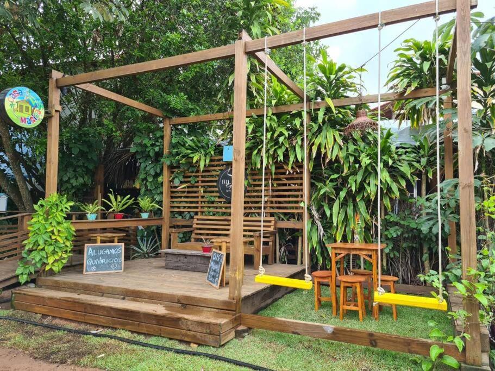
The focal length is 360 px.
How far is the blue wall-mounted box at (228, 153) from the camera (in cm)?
596.5
